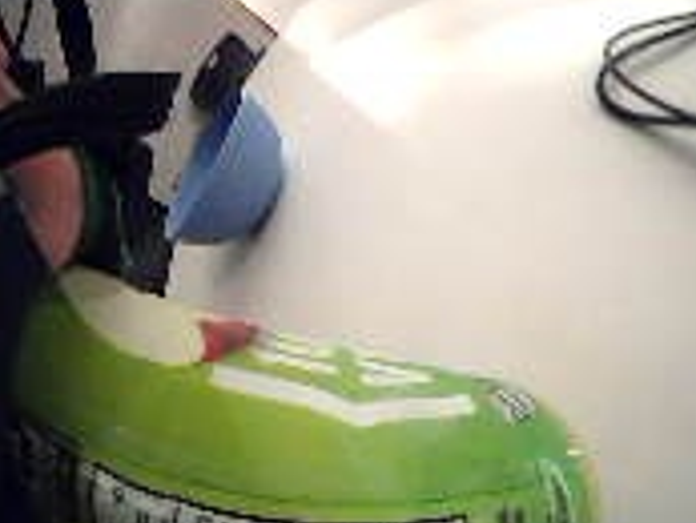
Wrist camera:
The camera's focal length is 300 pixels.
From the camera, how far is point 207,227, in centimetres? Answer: Close to 21.9cm.
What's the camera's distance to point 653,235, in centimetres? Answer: Point 653,235 sits about 6.4cm away.
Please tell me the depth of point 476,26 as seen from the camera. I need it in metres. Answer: The depth is 0.140m.
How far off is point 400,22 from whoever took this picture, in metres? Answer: Estimated at 0.197m.
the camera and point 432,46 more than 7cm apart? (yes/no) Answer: yes
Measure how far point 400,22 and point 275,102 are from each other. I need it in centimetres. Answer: About 16.9cm.
